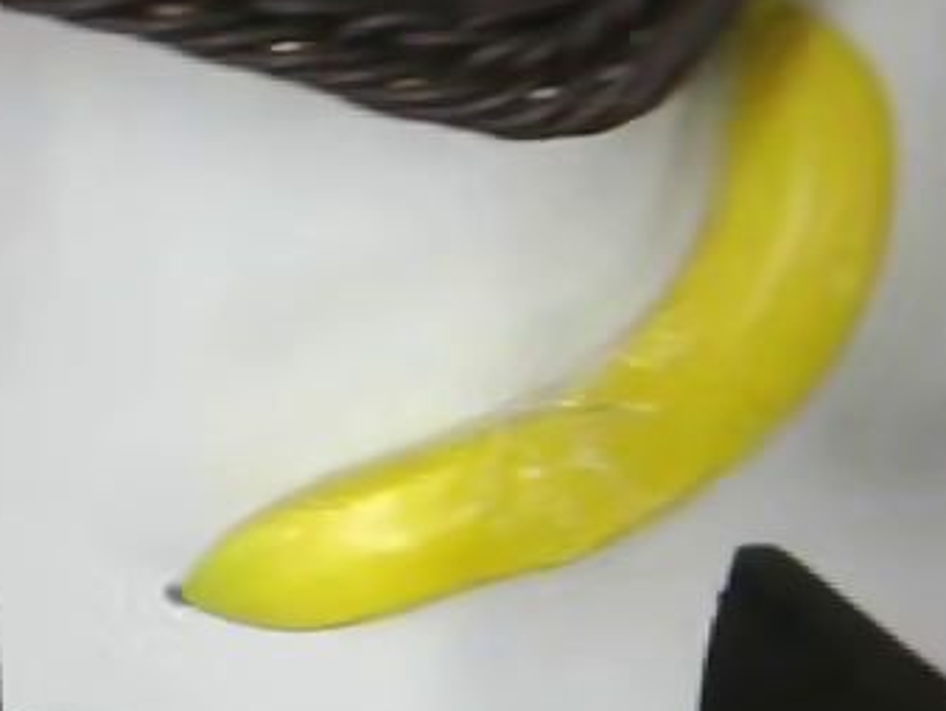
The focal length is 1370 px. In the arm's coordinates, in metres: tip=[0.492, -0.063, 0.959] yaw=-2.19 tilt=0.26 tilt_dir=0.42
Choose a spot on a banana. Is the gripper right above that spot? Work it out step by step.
Banana: pixel (538, 488)
Where the gripper would land: (527, 267)
Gap right in the picture: about 0.005 m
Gap up in the picture: about -0.040 m
Picture right, in the arm's axes = (cos(yaw), sin(yaw)) = (cos(-2.19), sin(-2.19)) = (-0.580, -0.814)
Picture up, in the arm's axes = (-sin(yaw), cos(yaw)) = (0.814, -0.580)
Move = gap right * picture right + gap up * picture up = 0.005 * (-0.580, -0.814) + (-0.040) * (0.814, -0.580) = (-0.035, 0.019) m
Target = tip + move = (0.492, -0.063) + (-0.035, 0.019) = (0.457, -0.044) m
Distance to move = sqrt((-0.035)^2 + 0.019^2) = 0.040 m
Lined up (within 0.02 m)? 0.040 >= 0.02, so no
